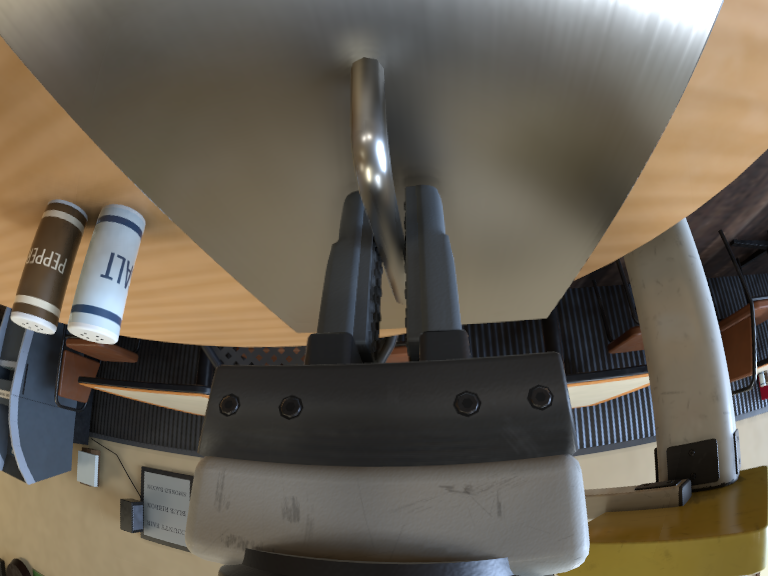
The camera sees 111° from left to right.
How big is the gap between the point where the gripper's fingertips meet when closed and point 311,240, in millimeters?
46

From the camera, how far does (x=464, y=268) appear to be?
185 mm

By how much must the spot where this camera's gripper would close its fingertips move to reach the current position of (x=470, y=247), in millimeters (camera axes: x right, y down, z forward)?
(34, 9, 38)

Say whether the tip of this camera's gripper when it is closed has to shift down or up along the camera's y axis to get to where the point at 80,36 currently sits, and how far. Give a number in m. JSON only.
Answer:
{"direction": "up", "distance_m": 0.034}

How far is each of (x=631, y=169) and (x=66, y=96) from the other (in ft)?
0.581

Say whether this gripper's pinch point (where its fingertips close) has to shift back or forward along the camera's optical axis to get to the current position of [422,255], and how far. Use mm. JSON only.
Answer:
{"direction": "back", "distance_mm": 27}

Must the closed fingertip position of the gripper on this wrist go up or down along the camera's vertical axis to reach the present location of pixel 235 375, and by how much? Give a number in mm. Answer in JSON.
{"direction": "down", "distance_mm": 44}

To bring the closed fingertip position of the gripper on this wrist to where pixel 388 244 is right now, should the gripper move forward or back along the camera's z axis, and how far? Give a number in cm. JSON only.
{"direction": "back", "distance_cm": 2.5}

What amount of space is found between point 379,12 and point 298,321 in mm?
209

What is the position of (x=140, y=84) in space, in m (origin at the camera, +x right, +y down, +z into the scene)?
(-0.063, -0.053, 0.080)

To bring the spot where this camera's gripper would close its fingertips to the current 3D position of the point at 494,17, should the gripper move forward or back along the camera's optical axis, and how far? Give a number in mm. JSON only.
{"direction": "back", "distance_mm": 58}

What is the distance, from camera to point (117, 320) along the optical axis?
235 mm

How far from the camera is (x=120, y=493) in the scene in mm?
2191

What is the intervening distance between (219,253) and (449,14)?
13.7 cm

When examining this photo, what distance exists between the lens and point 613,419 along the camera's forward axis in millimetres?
1983

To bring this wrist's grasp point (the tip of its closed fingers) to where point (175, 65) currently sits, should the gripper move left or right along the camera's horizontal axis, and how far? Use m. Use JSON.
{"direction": "left", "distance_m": 0.054}

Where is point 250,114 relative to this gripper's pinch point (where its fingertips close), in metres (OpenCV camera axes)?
(-0.039, -0.020, -0.032)

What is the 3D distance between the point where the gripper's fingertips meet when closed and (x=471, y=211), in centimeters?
3.2

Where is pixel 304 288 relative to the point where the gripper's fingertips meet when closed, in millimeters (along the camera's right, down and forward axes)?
(-45, 27, 77)

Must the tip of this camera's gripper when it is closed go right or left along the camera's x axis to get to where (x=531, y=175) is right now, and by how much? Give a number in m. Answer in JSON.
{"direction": "right", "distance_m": 0.045}
